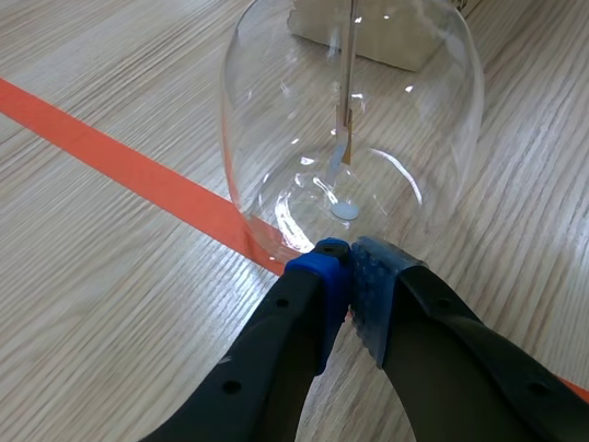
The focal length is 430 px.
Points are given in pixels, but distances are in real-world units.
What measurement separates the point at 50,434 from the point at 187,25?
0.253m

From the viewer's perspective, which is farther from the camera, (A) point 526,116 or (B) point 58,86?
(B) point 58,86

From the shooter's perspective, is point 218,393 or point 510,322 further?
point 510,322

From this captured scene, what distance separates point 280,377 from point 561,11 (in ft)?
1.059

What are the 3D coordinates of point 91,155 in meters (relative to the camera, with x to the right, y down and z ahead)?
(-0.105, -0.033, 0.228)

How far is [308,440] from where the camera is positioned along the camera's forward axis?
0.461ft

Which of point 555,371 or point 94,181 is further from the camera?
point 94,181

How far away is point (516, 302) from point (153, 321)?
0.143 metres

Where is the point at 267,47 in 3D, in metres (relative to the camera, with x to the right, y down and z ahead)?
(-0.017, -0.109, 0.275)

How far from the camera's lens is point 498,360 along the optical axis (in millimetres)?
69

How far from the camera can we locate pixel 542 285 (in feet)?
0.548

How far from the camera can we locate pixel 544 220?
0.608ft

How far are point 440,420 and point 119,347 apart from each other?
0.417 feet

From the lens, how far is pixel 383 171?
0.677 ft

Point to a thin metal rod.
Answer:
[348, 79]

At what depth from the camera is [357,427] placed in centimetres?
14.2

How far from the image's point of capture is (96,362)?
16.2 centimetres

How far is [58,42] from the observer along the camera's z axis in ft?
0.967
